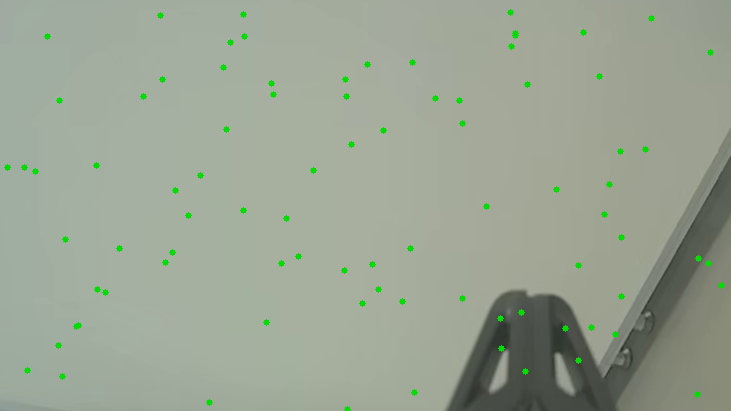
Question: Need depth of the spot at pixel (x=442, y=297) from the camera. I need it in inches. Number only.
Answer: 36.0

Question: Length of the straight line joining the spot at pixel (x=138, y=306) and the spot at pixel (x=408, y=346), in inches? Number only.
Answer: 15.1

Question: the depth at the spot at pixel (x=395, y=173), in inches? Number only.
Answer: 32.4

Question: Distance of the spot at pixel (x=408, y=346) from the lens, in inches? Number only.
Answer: 38.0

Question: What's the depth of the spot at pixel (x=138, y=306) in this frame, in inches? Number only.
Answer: 38.1

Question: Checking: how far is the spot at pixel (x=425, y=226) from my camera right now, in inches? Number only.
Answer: 33.8

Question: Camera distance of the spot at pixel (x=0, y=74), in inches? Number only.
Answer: 32.0

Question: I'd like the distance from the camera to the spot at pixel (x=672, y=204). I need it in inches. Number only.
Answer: 31.5

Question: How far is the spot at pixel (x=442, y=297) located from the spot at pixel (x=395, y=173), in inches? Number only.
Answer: 8.2

